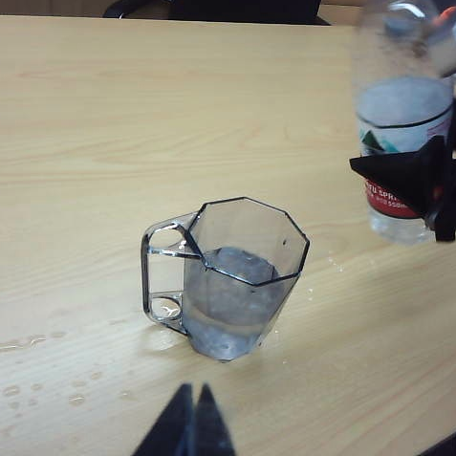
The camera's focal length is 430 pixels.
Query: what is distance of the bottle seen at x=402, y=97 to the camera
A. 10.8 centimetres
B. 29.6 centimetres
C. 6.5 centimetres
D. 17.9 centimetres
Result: B
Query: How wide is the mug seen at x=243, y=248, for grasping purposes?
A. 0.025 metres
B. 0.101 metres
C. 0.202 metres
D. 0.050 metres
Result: B
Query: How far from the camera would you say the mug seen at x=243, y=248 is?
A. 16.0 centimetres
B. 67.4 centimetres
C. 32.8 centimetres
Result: C
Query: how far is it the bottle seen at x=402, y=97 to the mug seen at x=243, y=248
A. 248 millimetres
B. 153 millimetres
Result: B
